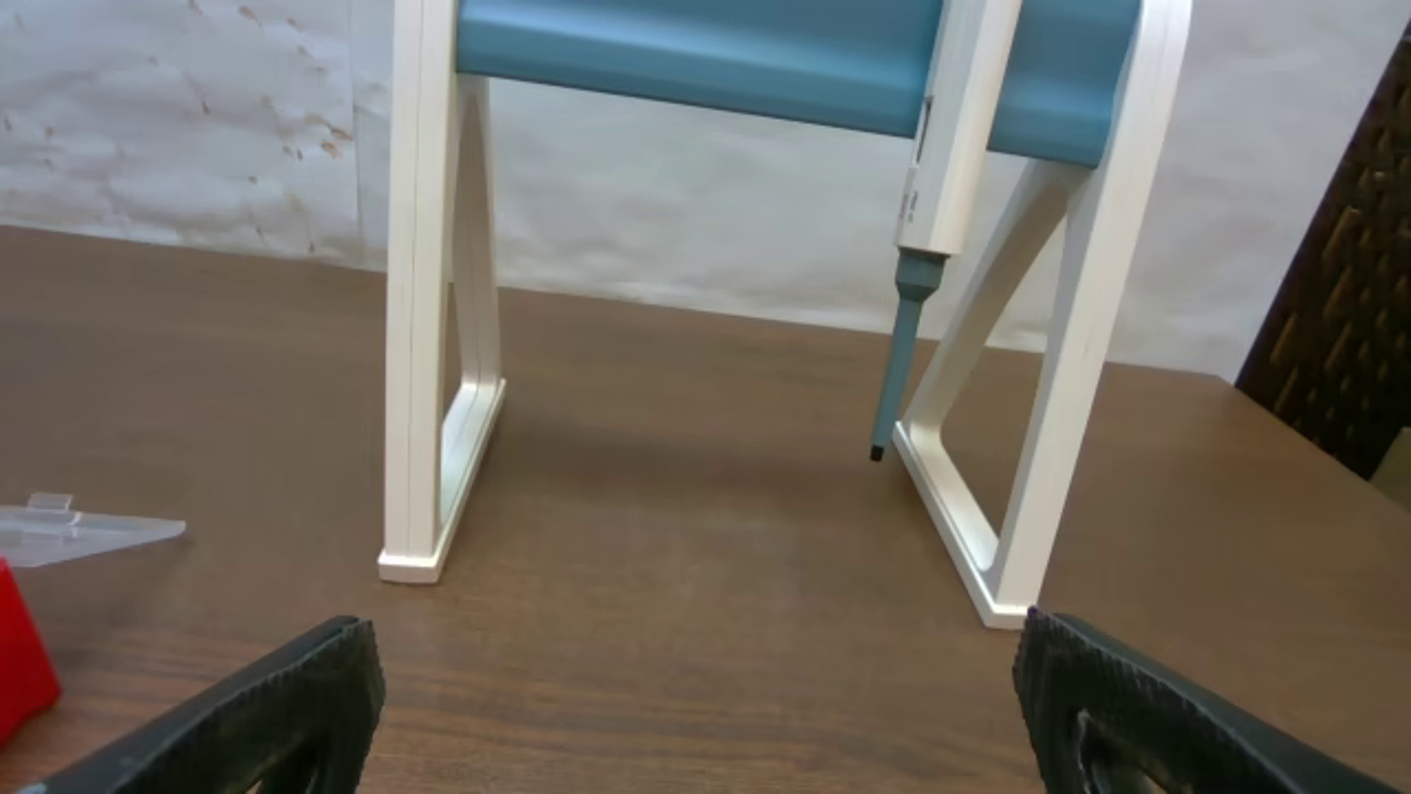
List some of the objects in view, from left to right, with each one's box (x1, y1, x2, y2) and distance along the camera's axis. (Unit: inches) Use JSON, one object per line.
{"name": "clear plastic piece", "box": [0, 494, 185, 567], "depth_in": 12.3}
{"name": "brown woven panel", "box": [1237, 37, 1411, 476], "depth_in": 28.0}

